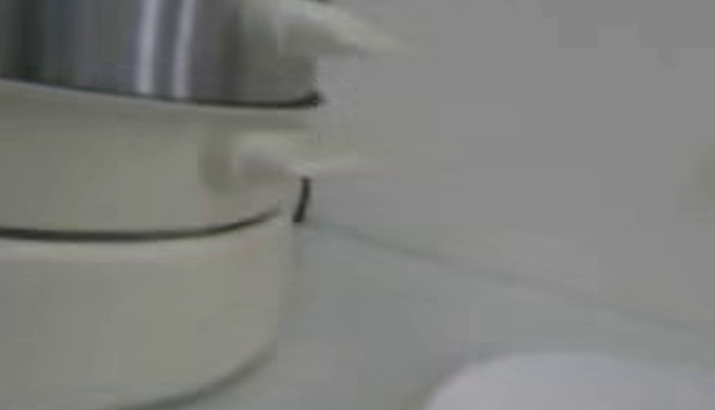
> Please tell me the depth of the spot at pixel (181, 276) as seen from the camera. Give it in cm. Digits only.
39.1
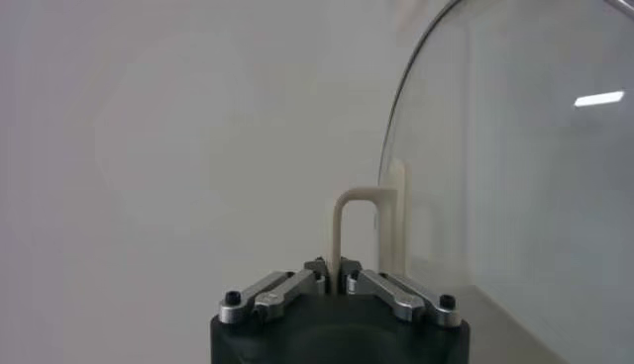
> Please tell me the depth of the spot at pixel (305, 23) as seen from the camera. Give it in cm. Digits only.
58.9
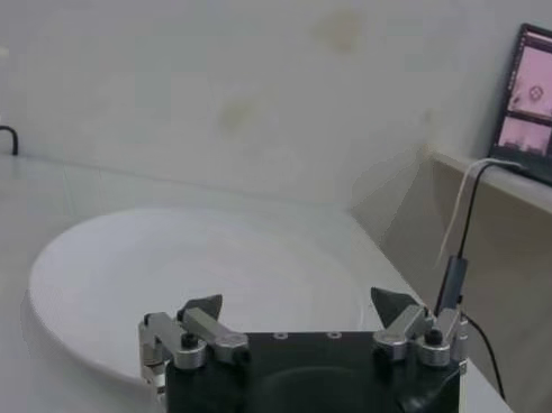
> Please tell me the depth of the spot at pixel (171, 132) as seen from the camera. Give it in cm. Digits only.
66.4
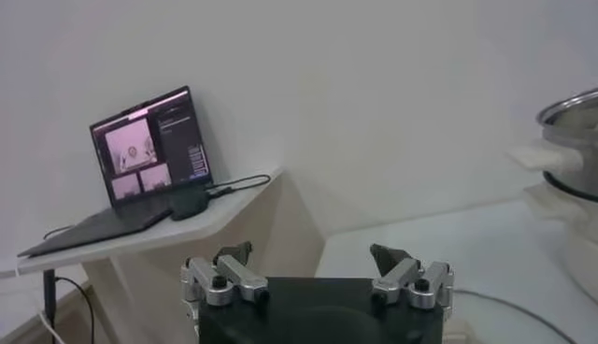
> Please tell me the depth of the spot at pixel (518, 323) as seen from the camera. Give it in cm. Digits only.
37.1
